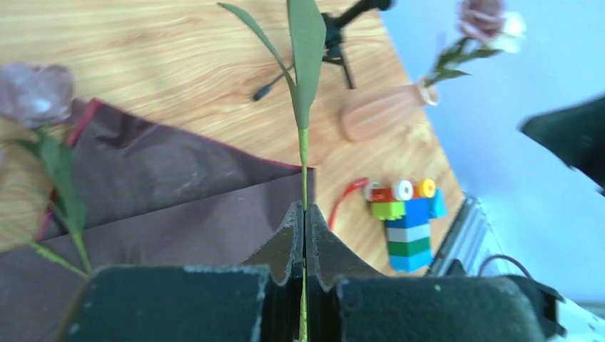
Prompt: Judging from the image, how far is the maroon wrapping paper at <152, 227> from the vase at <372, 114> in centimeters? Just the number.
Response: 28.4

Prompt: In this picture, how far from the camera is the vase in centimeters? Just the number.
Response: 39.6

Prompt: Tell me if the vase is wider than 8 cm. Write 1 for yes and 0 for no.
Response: 0

